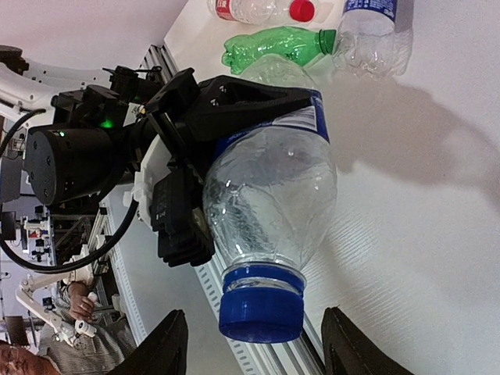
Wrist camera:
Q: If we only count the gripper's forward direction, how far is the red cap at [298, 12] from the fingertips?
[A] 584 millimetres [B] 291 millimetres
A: [B] 291 millimetres
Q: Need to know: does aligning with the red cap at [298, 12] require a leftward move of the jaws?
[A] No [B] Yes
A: [A] No
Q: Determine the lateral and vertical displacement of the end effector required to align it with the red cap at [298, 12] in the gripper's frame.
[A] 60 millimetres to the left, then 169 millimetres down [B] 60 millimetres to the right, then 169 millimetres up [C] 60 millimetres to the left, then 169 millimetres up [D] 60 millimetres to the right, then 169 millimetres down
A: [B] 60 millimetres to the right, then 169 millimetres up
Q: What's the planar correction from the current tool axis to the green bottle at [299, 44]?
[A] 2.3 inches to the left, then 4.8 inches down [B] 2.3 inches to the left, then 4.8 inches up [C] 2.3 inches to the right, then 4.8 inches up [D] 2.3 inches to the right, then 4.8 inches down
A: [C] 2.3 inches to the right, then 4.8 inches up
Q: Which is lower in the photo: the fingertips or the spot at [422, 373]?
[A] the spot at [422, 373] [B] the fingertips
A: [A] the spot at [422, 373]
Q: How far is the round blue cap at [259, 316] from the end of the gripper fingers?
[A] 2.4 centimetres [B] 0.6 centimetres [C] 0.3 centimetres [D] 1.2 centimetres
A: [A] 2.4 centimetres
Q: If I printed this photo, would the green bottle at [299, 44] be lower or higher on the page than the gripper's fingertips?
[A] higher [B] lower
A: [A] higher
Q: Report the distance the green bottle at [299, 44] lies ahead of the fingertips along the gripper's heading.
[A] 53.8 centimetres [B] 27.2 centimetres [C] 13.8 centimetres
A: [B] 27.2 centimetres
